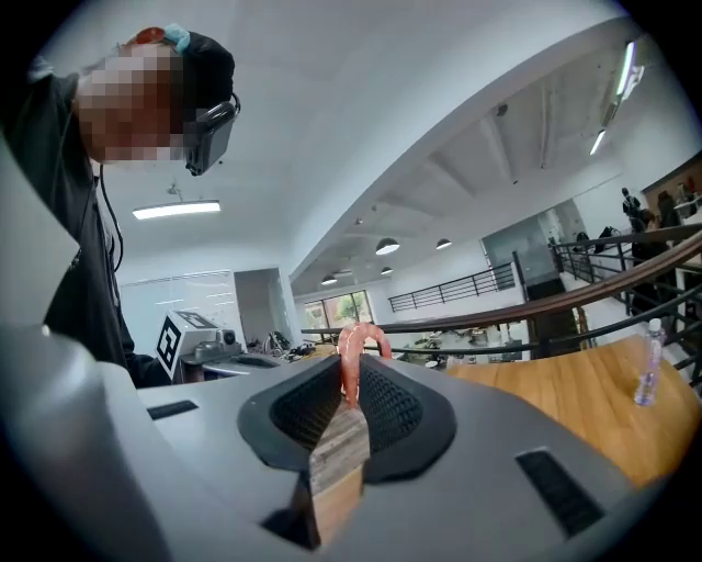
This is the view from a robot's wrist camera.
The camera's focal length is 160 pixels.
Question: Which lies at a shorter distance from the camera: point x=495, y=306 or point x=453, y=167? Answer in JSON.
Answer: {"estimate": "point x=453, y=167"}

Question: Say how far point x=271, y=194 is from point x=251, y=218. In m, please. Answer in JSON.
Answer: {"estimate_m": 0.64}

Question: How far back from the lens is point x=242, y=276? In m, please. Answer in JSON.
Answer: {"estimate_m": 2.68}

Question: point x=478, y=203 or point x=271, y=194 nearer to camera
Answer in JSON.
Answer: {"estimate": "point x=271, y=194"}

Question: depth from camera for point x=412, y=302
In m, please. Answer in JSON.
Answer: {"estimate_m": 6.49}

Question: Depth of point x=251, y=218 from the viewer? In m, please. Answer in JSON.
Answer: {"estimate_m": 2.80}

